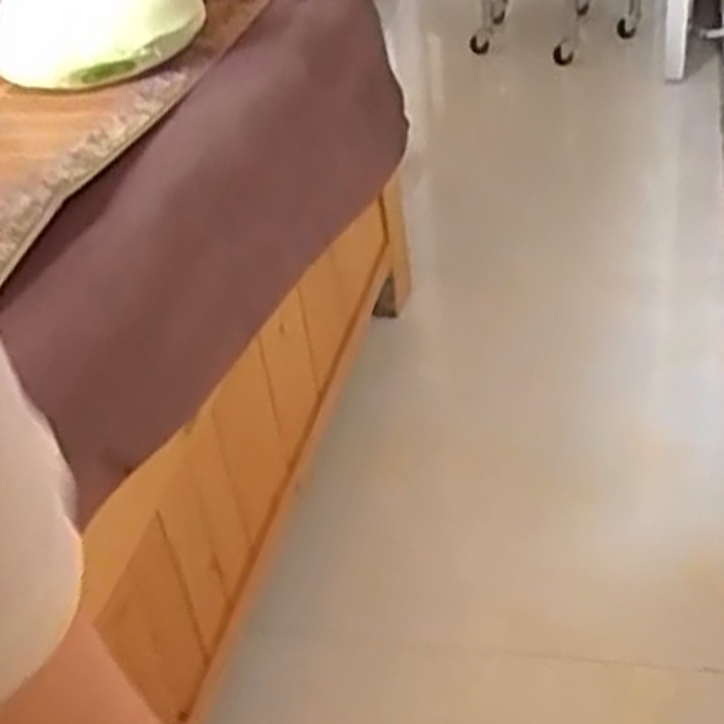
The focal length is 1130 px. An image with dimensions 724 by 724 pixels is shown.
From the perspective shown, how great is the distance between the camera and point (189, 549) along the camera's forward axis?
1.012m

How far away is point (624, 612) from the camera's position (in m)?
1.229

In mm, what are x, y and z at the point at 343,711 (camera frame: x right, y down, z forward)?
(-20, 382, 1224)

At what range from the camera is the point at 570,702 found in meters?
1.178

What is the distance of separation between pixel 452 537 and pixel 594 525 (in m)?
0.182

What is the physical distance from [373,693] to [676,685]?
1.072 feet

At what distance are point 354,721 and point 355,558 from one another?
18.2 cm

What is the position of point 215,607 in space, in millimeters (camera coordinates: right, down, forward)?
(-139, 233, 1072)

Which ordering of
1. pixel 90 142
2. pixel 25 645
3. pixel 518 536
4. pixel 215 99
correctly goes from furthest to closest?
pixel 518 536 → pixel 215 99 → pixel 90 142 → pixel 25 645

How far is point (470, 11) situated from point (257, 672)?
1995mm

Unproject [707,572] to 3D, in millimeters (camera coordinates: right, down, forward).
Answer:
(394, 240, 1260)

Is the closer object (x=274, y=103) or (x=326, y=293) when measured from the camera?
(x=274, y=103)

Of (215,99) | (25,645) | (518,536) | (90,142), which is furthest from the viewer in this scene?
(518,536)

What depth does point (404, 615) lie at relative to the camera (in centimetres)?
125.3

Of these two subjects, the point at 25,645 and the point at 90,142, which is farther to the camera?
the point at 90,142

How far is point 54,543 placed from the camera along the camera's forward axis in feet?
1.095

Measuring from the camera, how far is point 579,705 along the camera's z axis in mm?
1174

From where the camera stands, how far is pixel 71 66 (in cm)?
118.7

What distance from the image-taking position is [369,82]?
139.3cm

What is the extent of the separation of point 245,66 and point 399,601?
60.7 centimetres

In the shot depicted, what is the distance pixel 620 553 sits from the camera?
1312 mm

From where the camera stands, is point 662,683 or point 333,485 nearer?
point 662,683

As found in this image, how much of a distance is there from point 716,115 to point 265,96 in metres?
1.333
